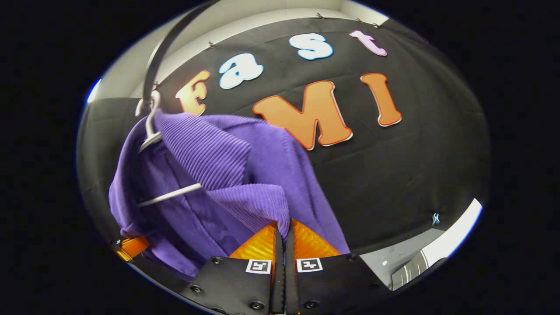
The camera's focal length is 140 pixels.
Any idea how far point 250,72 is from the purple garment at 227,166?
Around 66.9cm.

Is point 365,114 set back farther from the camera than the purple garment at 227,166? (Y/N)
Y

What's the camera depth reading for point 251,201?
I'd estimate 11.5cm.

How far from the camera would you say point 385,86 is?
47.2cm, roughly.

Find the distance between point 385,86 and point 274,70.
It's about 57.6cm.

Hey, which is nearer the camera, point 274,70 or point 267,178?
Point 267,178.

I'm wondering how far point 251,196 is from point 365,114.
About 65.2cm.

